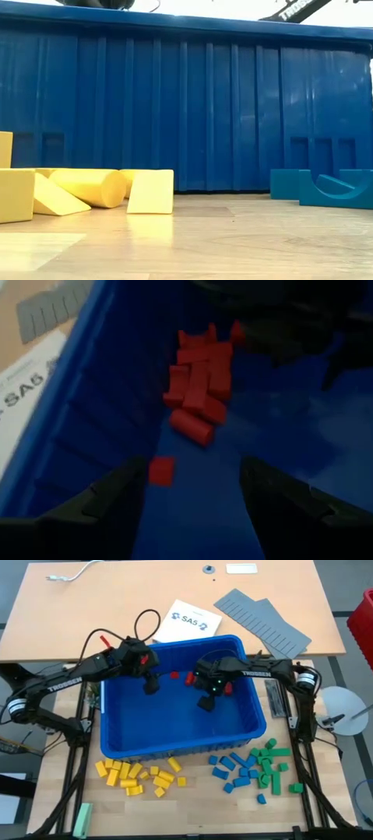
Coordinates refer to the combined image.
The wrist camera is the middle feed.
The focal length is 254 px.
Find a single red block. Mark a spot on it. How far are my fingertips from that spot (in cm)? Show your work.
Where the fingertips would meet: at (195, 465), depth ~ 11.0 cm
Single red block: at (161, 471), depth ~ 34.5 cm
Forward = object depth - fingertip depth = 34.5 - 11.0 = 23.5 cm
Right of the fingertips ~ -2.5 cm
Down from the fingertips ~ 4.9 cm
Distance = sqrt(forward**2 + right**2 + down**2) = sqrt(23.5**2 + (-2.5)**2 + 4.9**2) = 24.1 cm
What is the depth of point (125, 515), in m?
0.073
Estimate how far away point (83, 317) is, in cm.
23.1
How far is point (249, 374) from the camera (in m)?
0.386
